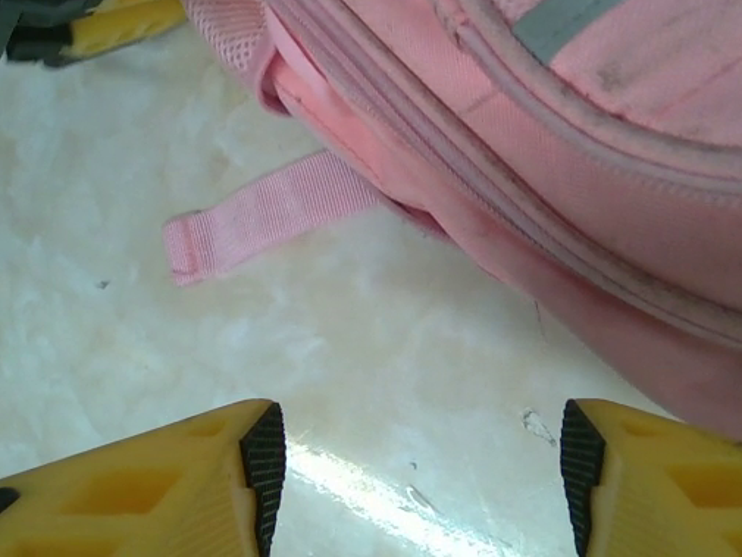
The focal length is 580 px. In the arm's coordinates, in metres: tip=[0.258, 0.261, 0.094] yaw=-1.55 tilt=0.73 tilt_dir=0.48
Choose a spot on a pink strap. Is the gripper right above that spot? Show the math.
Pink strap: pixel (318, 190)
Spot straight below the gripper: (526, 378)
Error right in the image: about -0.072 m
Error up in the image: about 0.063 m
Image right, in the arm's axes = (cos(yaw), sin(yaw)) = (cos(-1.55), sin(-1.55)) = (0.021, -1.000)
Image up, in the arm's axes = (-sin(yaw), cos(yaw)) = (1.000, 0.021)
Move = error right * image right + error up * image up = -0.072 * (0.021, -1.000) + 0.063 * (1.000, 0.021) = (0.061, 0.073) m
Goal = tip + move = (0.258, 0.261) + (0.061, 0.073) = (0.319, 0.334) m
Length of the move = sqrt(0.061^2 + 0.073^2) = 0.095 m
Lined up (within 0.02 m)? 0.095 >= 0.02, so no
